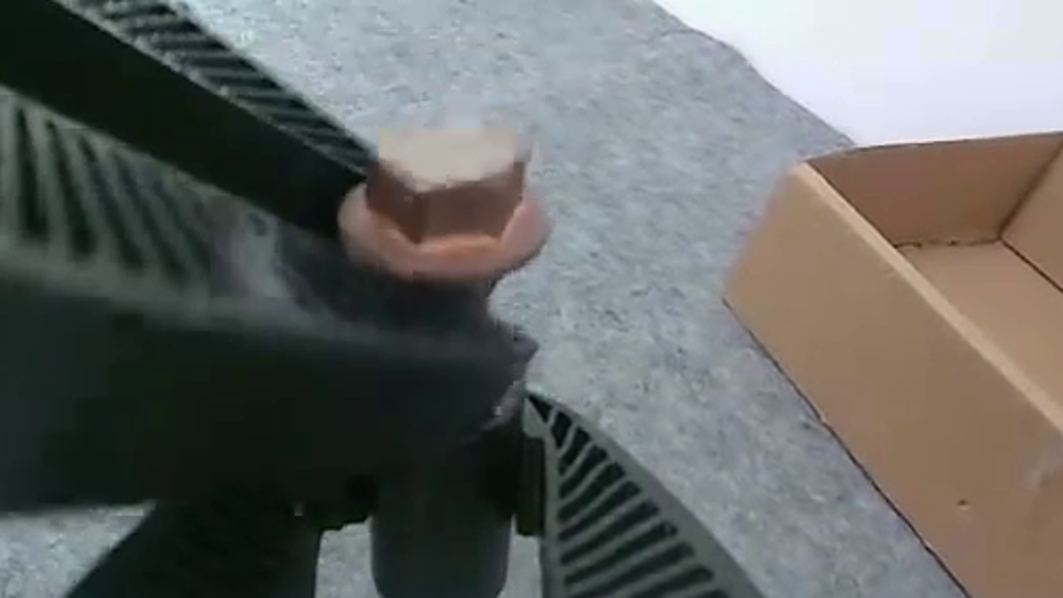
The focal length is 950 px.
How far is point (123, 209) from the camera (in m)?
0.071
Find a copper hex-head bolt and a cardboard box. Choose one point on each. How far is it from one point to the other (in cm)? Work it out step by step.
Copper hex-head bolt: pixel (445, 209), depth ≈ 9.1 cm
Cardboard box: pixel (904, 340), depth ≈ 30.5 cm
Offset in the image plane ≈ 14.0 cm
Depth offset = 30.5 − 9.1 = 21.4 cm
Total distance = √(offset in the image plane² + depth offset²) = √(14.0² + 21.4²) = 25.6 cm
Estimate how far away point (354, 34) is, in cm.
46.6
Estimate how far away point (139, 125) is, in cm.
9.7
